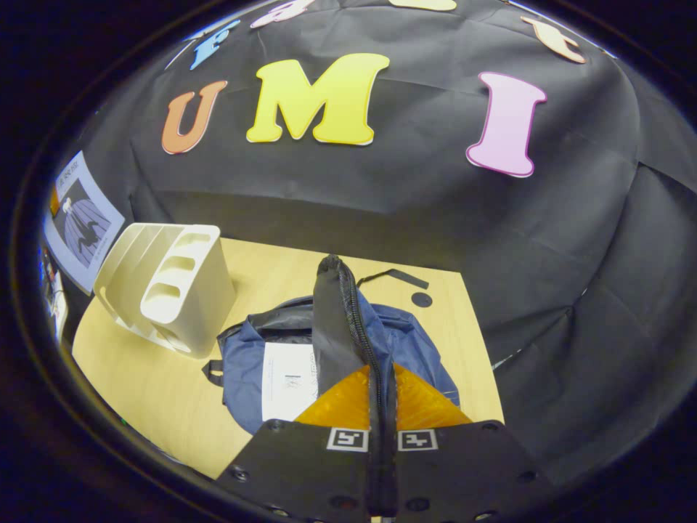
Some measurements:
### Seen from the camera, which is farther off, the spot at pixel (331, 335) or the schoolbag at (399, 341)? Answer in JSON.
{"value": "schoolbag at (399, 341)"}

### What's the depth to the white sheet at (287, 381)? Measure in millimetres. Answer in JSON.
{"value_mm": 355}

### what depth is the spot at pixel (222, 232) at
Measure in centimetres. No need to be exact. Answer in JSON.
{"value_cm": 80}

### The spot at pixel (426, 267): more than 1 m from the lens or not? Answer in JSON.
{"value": false}

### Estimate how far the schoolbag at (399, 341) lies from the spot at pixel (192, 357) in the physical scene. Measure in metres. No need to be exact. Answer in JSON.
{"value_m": 0.44}

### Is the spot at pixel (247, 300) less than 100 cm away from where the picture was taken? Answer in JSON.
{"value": true}

